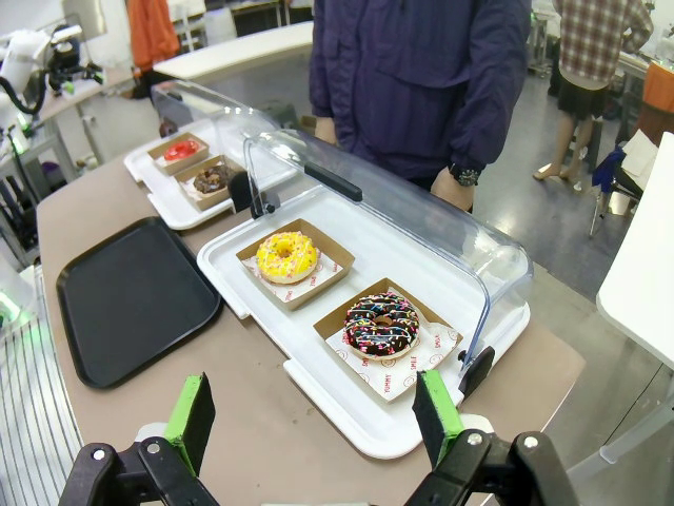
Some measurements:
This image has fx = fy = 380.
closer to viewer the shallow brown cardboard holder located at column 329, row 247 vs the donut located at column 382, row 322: donut
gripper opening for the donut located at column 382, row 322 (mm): 91
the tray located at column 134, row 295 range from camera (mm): 576
